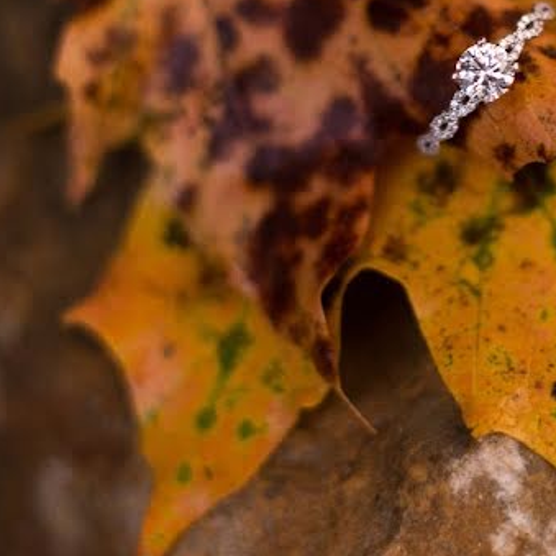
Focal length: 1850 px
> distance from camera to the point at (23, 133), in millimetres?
224 millimetres
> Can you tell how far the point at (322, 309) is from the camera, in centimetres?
18.0 centimetres
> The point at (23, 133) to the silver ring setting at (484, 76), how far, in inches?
2.9 inches
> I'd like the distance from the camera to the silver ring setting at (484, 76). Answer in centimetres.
17.7 centimetres
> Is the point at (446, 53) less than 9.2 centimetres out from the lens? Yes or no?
no
